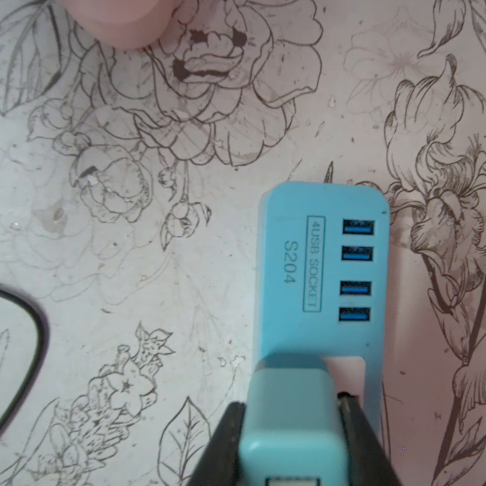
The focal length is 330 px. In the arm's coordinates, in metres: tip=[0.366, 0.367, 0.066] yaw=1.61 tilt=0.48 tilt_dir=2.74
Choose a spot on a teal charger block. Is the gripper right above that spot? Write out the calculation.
Teal charger block: at (291, 453)
Going straight down, the gripper lands at: (293, 422)
Gap right in the image ≈ -0.006 m
Gap up in the image ≈ 0.006 m (measured parallel to the ground, though from here the point appears below the landing spot)
Image right, in the arm's axes = (cos(yaw), sin(yaw)) = (cos(1.61), sin(1.61)) = (-0.039, 0.999)
Image up, in the arm's axes = (-sin(yaw), cos(yaw)) = (-0.999, -0.039)
Move = gap right · image right + gap up · image up = -0.006 · (-0.039, 0.999) + 0.006 · (-0.999, -0.039) = (-0.006, -0.006) m
Goal = tip + move = (0.366, 0.367) + (-0.006, -0.006) = (0.360, 0.361) m
Length of the move = √((-0.006)² + (-0.006)²) = 0.008 m
Lined up (within 0.02 m)? 0.008 < 0.02, so yes
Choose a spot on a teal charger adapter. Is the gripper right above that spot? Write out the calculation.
Teal charger adapter: at (323, 224)
Going straight down, the gripper lands at: (293, 422)
Gap right in the image ≈ 0.016 m
Gap up in the image ≈ 0.052 m
Image right, in the arm's axes = (cos(yaw), sin(yaw)) = (cos(1.61), sin(1.61)) = (-0.039, 0.999)
Image up, in the arm's axes = (-sin(yaw), cos(yaw)) = (-0.999, -0.039)
Move = gap right · image right + gap up · image up = 0.016 · (-0.039, 0.999) + 0.052 · (-0.999, -0.039) = (-0.053, 0.014) m
Goal = tip + move = (0.366, 0.367) + (-0.053, 0.014) = (0.313, 0.381) m
Length of the move = √((-0.053)² + 0.014²) = 0.055 m
Lined up (within 0.02 m)? 0.055 ≥ 0.02, so no
